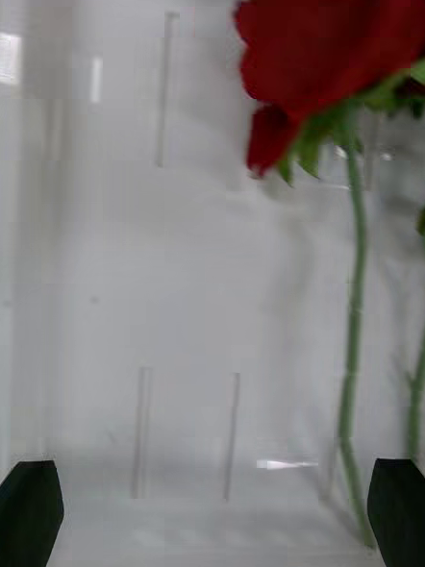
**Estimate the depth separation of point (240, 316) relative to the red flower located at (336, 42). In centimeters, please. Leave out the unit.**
7.1

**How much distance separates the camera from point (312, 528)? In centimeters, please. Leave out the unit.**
22.1

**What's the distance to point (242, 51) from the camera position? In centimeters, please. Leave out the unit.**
19.0

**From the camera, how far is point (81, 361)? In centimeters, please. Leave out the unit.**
19.5

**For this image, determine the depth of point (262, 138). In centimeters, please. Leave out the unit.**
18.1

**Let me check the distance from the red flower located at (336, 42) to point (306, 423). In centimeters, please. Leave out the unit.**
18.3

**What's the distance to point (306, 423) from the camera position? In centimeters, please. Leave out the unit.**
21.4

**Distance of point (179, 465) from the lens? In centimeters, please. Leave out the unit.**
20.7

